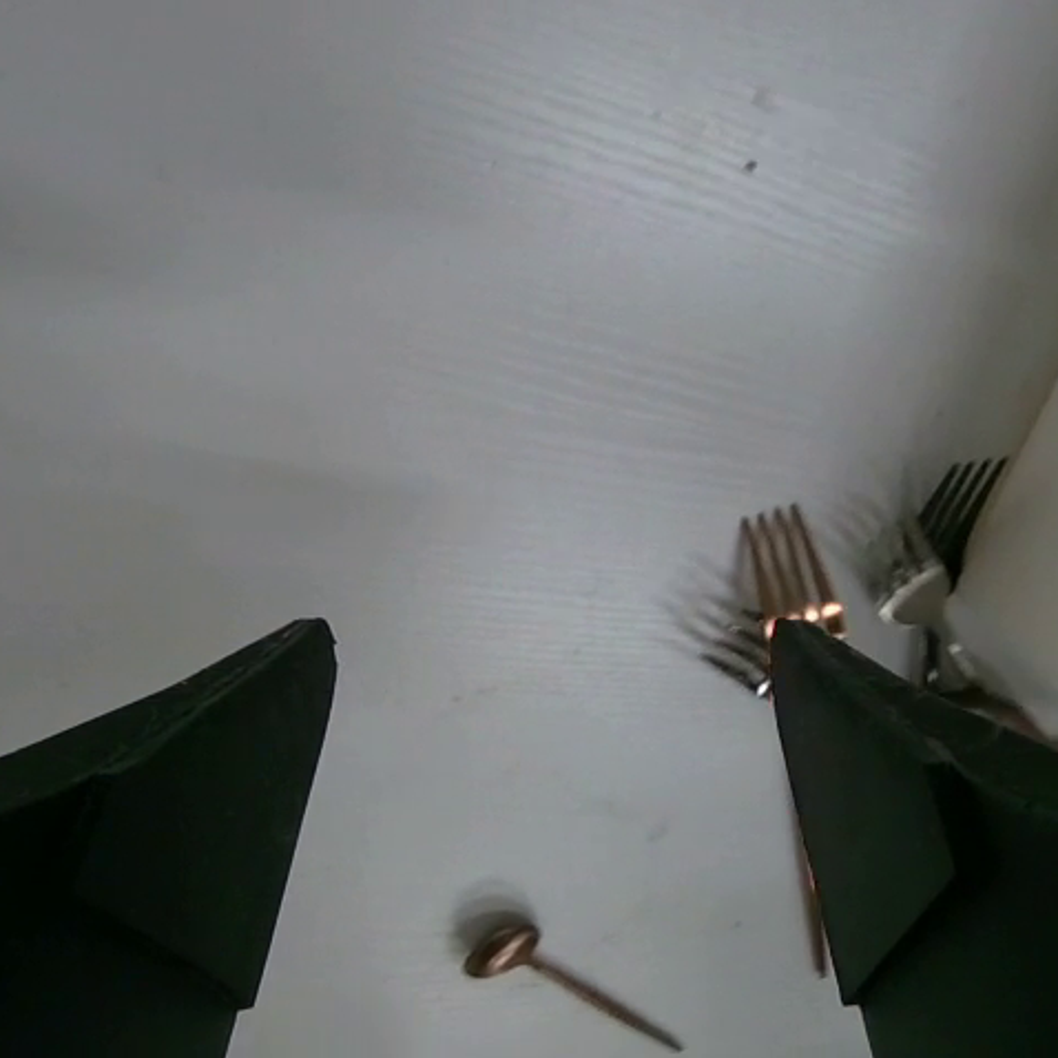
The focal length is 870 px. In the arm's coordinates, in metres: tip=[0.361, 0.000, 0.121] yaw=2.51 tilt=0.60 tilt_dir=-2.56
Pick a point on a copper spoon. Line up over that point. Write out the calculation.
Copper spoon: at (507, 950)
Going straight down, the gripper lands at: (473, 483)
Error right in the image ≈ 0.004 m
Error up in the image ≈ -0.171 m
Image right, in the arm's axes = (cos(yaw), sin(yaw)) = (cos(2.51), sin(2.51)) = (-0.807, 0.590)
Image up, in the arm's axes = (-sin(yaw), cos(yaw)) = (-0.590, -0.807)
Move = error right × image right + error up × image up = 0.004 × (-0.807, 0.590) + (-0.171) × (-0.590, -0.807) = (0.098, 0.140) m
New position = tip + move = (0.361, 0.000) + (0.098, 0.140) = (0.459, 0.140) m
Distance to move = √(0.098² + 0.140²) = 0.171 m
Already lined up (within 0.02 m)? 0.171 ≥ 0.02, so no
